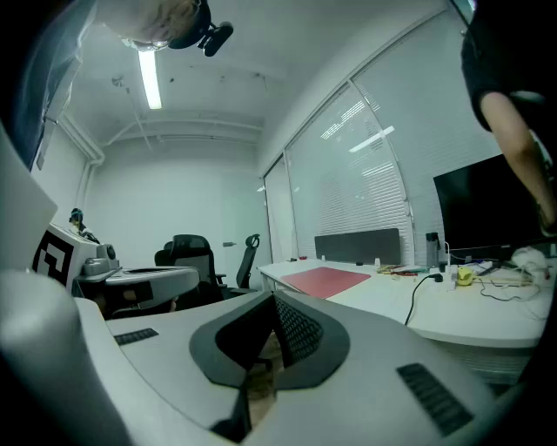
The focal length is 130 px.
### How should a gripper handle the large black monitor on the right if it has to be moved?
Hold it by its frame or stand and avoid pressing on the screen.

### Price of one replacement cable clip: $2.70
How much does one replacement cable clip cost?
One replacement cable clip costs $2.70.

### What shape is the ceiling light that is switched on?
It is a long, narrow rectangle.

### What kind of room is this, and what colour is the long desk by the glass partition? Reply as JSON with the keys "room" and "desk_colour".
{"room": "office", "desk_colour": "white"}

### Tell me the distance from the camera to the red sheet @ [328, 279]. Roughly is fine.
71 cm

